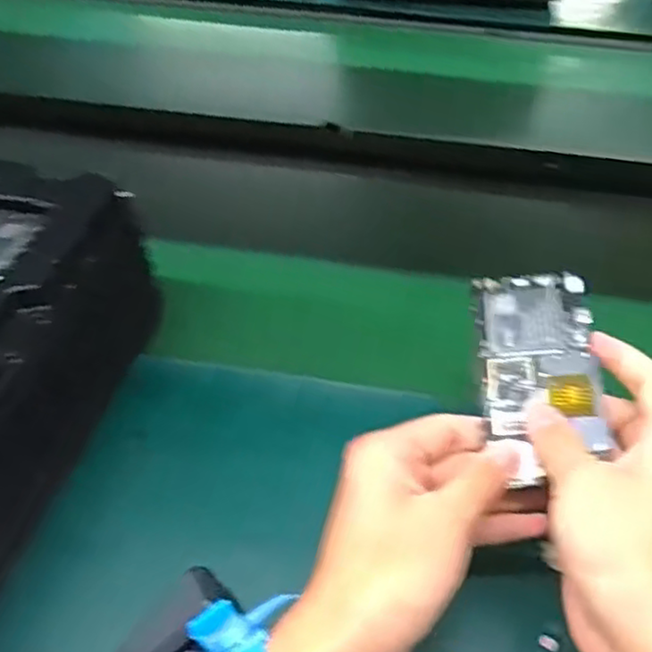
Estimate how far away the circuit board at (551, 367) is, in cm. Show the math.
Endpoints: (504, 276), (542, 487)
True size ≈ 11.9 cm
Apparent size = √((542 − 504)² + (487 − 276)²) = 214 px
Focal length ≈ 700 px
Distance from the camera = focal length × true size / apparent size = 700 × 11.9 / 214 = 38.9 cm
